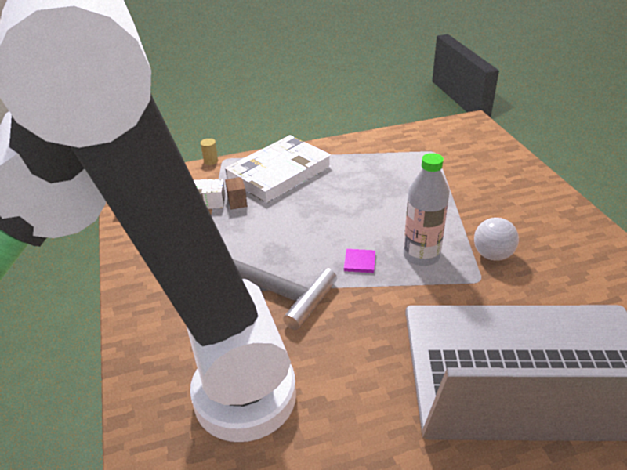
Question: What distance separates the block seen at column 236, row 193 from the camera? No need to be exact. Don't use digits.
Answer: one thousand twenty-three millimetres

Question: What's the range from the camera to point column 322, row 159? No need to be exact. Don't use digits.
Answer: one thousand one hundred seventeen millimetres

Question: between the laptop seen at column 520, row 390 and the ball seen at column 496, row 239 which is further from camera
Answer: the ball

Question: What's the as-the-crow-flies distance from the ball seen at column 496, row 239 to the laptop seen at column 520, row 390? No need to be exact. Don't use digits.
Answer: three hundred seventy millimetres

